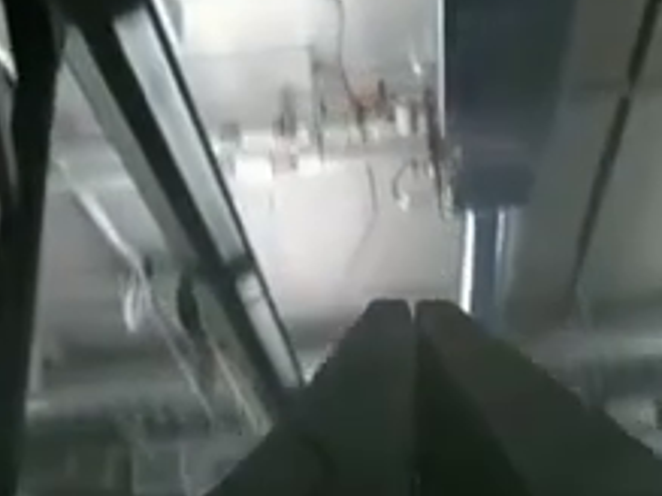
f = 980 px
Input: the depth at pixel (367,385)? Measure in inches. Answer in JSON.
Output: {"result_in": 3}
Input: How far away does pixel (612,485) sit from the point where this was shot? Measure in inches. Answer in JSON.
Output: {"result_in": 3}
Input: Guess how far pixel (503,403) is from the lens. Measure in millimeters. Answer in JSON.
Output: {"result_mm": 80}
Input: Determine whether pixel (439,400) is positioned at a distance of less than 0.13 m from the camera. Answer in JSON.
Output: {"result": true}
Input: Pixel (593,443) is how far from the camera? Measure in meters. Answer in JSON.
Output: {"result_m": 0.07}
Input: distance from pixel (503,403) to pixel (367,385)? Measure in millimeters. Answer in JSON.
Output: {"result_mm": 11}
